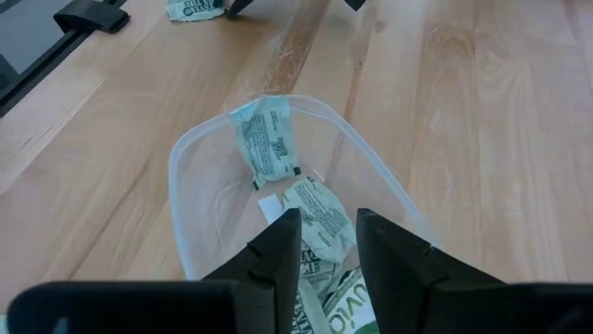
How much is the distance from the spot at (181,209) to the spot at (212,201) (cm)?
It comes to 1.8 cm.

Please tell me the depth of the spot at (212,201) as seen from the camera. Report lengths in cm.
18.0 cm from the camera.

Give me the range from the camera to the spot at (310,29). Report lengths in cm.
Looks like 27.3 cm.

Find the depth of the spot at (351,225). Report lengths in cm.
Somewhere near 16.1 cm.

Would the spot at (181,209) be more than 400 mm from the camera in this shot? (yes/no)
No.

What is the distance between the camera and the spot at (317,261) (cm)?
It's roughly 15.7 cm from the lens.

